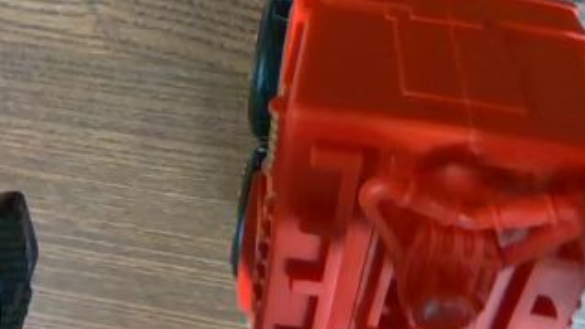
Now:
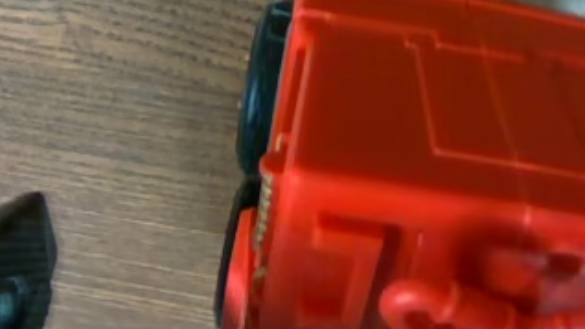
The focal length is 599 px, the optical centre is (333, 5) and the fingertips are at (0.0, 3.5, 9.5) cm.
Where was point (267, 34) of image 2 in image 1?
[272, 15]
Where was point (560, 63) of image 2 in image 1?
[513, 30]
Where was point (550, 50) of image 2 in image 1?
[507, 20]
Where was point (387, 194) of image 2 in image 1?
[367, 123]
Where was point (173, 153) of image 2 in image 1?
[192, 128]
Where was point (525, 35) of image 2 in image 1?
[486, 9]
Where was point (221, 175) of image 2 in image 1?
[234, 147]
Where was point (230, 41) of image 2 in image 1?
[240, 26]
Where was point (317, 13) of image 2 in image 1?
out of view
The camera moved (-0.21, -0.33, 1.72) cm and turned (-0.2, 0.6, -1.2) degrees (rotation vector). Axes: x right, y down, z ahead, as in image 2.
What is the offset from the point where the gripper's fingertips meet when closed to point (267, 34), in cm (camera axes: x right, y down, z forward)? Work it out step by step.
Same point in image 1: (272, 15)
Lens distortion: small
Without the rotation = (272, 15) rotated by (0.2, -0.6, 1.2) degrees = (265, 12)
Parallax in y = 12 - 34 = -22 px
Pixels from centre = 12 - 5 = 7 px
Depth = (focal length · move down - pixels from centre · move ahead) / parallax = (599 · (-0.33) - 7 · 1.72) / (-22) = (-197.67 - 12.04) / (-22) = -209.71 / (-22) = 9.5 cm
Right of the camera = (x - centre x) · depth / focal length = (267 - 333) · 9.5 / 599 = -1.0 cm
Down from the camera = (y - centre y) · depth / focal length = (34 - 5) · 9.5 / 599 = 0.5 cm
From the fingertips = (right, down, depth) - fingertips = (-1.0, 0.5, 9.5) - (0.0, 3.5, 9.5) = (-1.0, -3.0, 0.0) cm
Is that point where the fingertips would close? no
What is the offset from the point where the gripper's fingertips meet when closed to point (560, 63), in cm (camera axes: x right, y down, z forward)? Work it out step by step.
Same point in image 1: (513, 30)
Lens distortion: small
Without the rotation = (513, 30) rotated by (0.2, -0.6, 1.2) degrees = (506, 32)
Parallax in x = 506 - 560 = -54 px
Pixels from centre = 506 - 333 = 173 px
Depth = (focal length · move right - pixels from centre · move ahead) / parallax = (599 · (-0.21) - 173 · 1.72) / (-54) = (-125.79 - 297.56) / (-54) = -423.35 / (-54) = 7.8 cm
Right of the camera = (x - centre x) · depth / focal length = (560 - 333) · 7.8 / 599 = 3.0 cm
Down from the camera = (y - centre y) · depth / focal length = (63 - 5) · 7.8 / 599 = 0.8 cm
From the fingertips = (right, down, depth) - fingertips = (3.0, 0.8, 7.8) - (0.0, 3.5, 9.5) = (3.0, -2.7, -1.7) cm
Is that point where the fingertips would close? no
